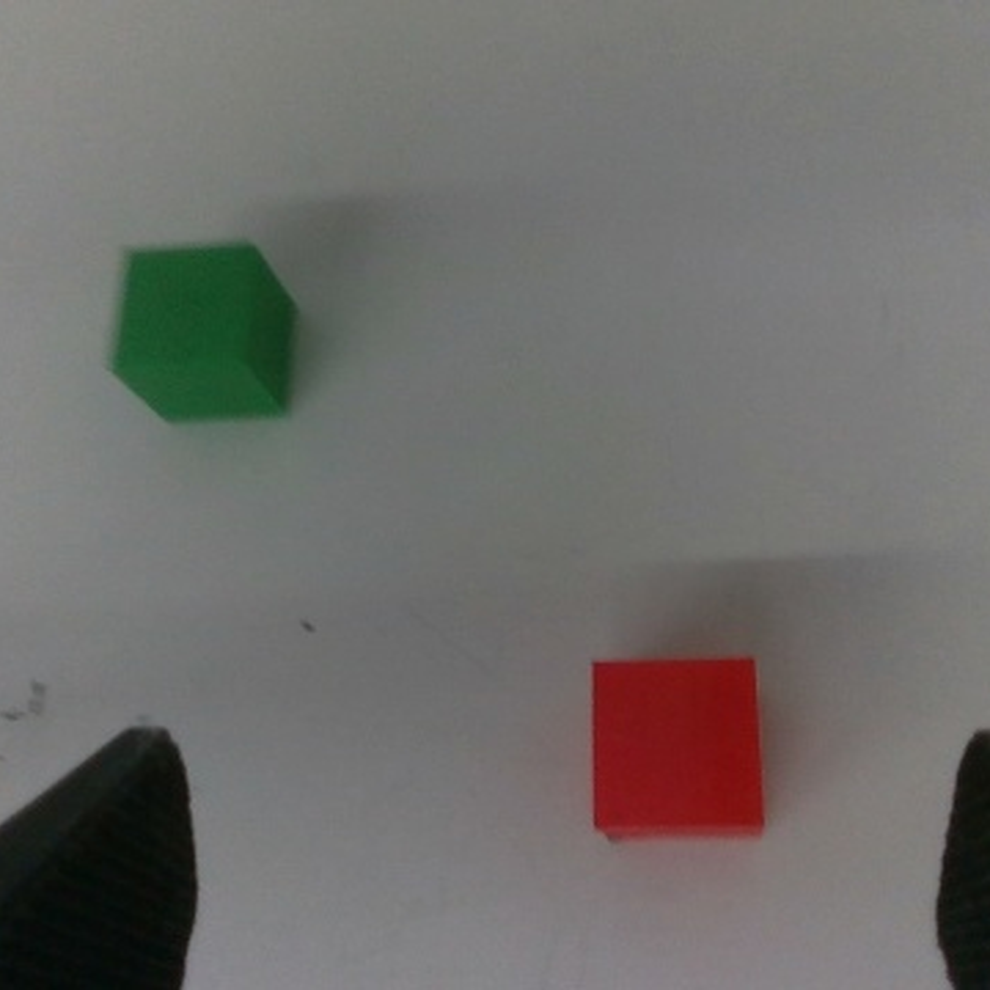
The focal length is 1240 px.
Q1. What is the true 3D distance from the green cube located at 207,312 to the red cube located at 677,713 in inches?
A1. 8.7

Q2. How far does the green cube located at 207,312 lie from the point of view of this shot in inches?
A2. 17.7

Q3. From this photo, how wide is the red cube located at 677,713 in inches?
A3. 1.9

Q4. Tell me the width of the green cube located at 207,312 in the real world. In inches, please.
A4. 2.5

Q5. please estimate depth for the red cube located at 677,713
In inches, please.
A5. 14.6

